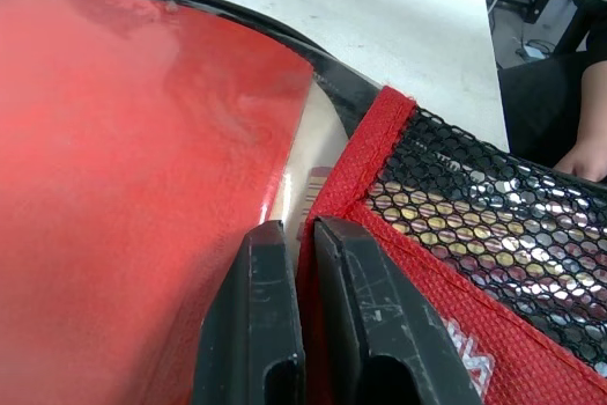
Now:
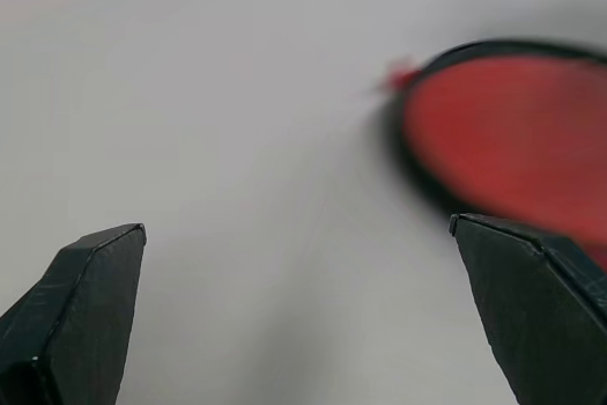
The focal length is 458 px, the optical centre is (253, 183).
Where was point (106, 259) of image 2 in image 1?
on the gripper
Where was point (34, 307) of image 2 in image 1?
on the gripper
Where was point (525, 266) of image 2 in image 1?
on the gripper
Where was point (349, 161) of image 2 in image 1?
out of view
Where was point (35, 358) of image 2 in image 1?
on the gripper
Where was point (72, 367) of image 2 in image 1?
on the gripper
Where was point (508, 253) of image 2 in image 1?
on the gripper
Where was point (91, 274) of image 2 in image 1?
on the gripper
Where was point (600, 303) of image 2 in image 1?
on the gripper
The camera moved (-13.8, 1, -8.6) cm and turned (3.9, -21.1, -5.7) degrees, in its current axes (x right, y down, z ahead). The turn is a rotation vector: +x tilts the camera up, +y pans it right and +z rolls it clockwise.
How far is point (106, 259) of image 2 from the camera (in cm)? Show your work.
Match in image 1: it moves with the camera, so can't triangulate
Depth by eye ≈ 8.1 cm
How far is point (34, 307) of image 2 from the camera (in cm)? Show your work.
Match in image 1: it moves with the camera, so can't triangulate
Depth by eye ≈ 6.6 cm
